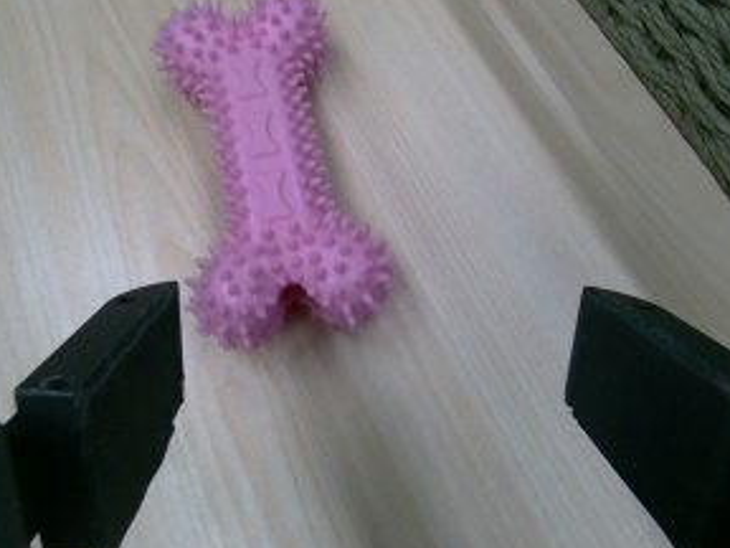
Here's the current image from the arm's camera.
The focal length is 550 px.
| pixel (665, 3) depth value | 17.8 cm. |
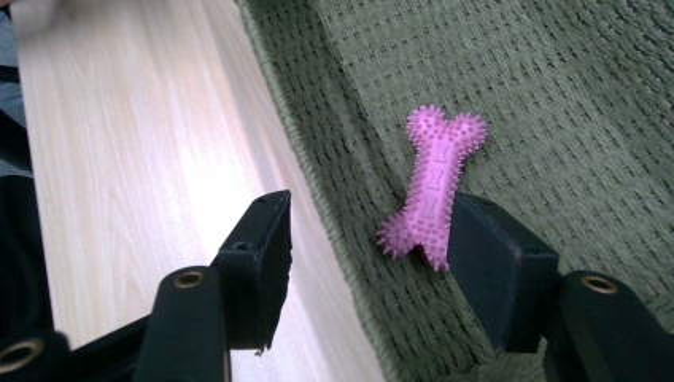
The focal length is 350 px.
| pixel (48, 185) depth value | 31.8 cm. |
